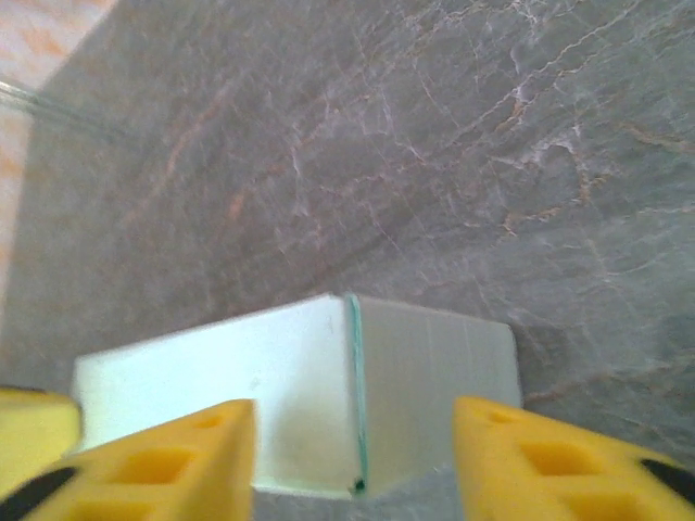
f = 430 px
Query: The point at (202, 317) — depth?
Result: Looking through the camera, the point at (202, 317) is about 30.2 cm away.
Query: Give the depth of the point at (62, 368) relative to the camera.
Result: From where the picture was taken, the point at (62, 368) is about 44.3 cm away.
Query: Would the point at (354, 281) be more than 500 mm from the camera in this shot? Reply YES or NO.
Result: NO
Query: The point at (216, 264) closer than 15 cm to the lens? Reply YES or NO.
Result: NO
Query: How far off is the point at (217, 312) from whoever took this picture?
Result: The range from the camera to the point at (217, 312) is 29.1 cm.
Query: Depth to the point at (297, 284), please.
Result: The point at (297, 284) has a depth from the camera of 24.9 cm.
